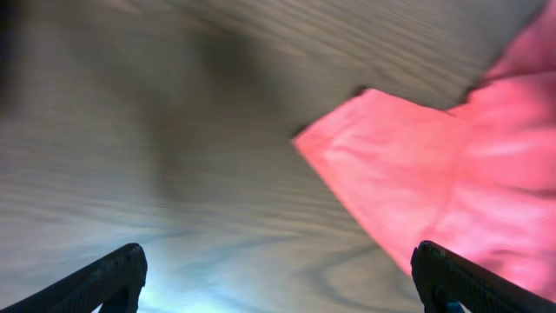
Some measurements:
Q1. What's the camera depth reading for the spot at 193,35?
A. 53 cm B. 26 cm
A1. B.

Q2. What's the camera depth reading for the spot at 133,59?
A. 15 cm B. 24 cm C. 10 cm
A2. B.

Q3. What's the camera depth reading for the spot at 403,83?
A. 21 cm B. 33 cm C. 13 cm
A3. B.

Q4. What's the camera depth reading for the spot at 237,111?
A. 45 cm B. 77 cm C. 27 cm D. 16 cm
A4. C.

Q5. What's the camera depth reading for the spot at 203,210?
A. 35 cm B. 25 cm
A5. B.

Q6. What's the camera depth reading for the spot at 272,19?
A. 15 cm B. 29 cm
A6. B.

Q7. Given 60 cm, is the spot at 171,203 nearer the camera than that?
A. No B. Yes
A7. B.

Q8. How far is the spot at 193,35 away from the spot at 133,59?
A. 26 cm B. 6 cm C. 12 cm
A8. B.

